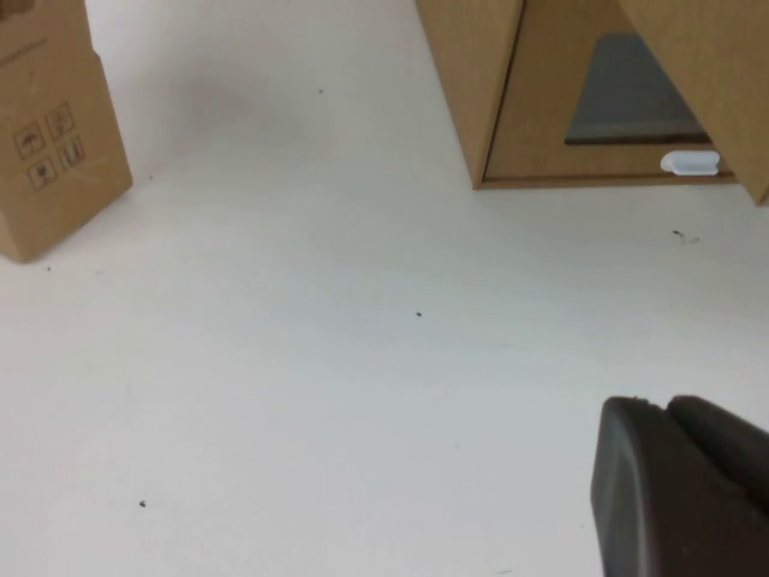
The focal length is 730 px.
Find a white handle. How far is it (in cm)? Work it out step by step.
Pixel: (685, 162)
Opposite edges: (661, 163), (717, 163)
Size in pixels = 717 − 661 = 56 px
Real size ≈ 3.3 cm
Distance from the camera = focal length × real size / size in pixels = 730 × 3.3 / 56 = 43.0 cm
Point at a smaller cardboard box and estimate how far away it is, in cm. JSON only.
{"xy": [63, 153], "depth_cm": 38.4}
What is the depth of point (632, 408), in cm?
10.8
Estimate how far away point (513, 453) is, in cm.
32.6
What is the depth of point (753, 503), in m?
0.082
